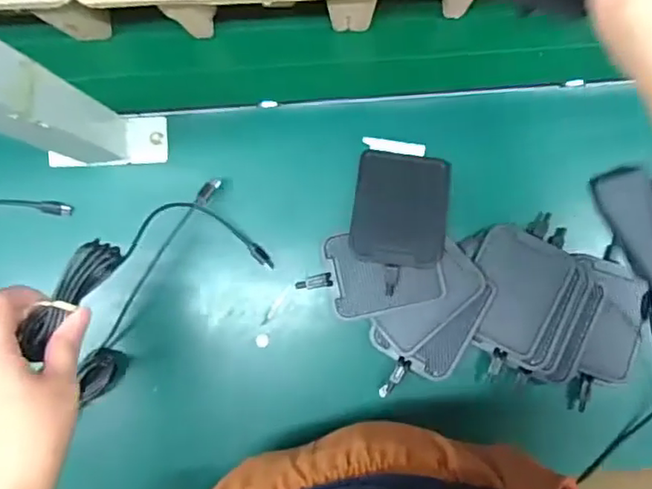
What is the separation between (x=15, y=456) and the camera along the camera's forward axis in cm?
34.4

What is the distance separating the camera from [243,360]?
0.55m

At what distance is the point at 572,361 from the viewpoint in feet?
1.62

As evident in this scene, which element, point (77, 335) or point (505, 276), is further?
point (505, 276)

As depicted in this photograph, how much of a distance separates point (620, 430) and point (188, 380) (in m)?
0.39

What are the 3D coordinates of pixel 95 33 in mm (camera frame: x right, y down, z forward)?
(-195, -181, 532)

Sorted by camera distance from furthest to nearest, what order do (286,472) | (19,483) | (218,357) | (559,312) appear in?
(218,357)
(559,312)
(286,472)
(19,483)

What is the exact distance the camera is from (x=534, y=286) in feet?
1.62

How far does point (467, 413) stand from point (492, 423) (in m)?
0.03

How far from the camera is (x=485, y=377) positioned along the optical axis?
50.0 centimetres

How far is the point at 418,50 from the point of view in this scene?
0.57m

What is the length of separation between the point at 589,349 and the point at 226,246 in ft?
1.07

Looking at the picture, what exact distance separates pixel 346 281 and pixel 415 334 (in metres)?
0.08

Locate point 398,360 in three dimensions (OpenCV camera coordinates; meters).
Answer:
(0.065, 0.100, 0.509)

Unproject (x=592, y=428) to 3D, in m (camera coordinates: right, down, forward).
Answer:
(0.242, 0.167, 0.517)

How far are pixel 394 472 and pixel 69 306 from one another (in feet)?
0.78

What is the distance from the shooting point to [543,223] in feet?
1.69

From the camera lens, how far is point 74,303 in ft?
1.35

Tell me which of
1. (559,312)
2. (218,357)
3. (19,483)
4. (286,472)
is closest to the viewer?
(19,483)

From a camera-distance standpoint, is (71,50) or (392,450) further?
(71,50)

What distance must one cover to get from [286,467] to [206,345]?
0.18m

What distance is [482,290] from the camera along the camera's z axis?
1.646 feet

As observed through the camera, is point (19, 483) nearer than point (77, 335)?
Yes
